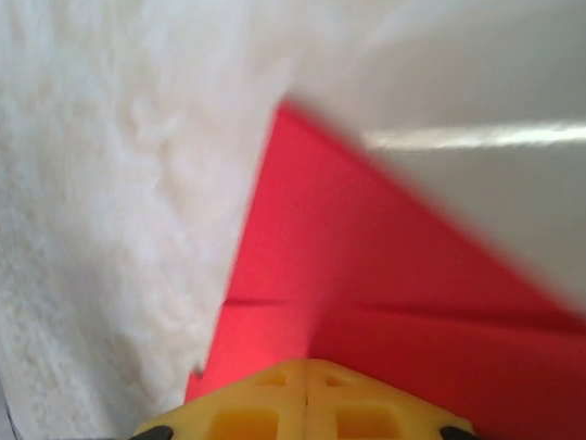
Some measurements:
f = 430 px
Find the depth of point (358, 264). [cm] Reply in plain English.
That's 8 centimeters.
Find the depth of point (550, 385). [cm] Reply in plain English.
That's 6 centimeters.
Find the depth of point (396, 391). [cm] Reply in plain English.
That's 7 centimeters.
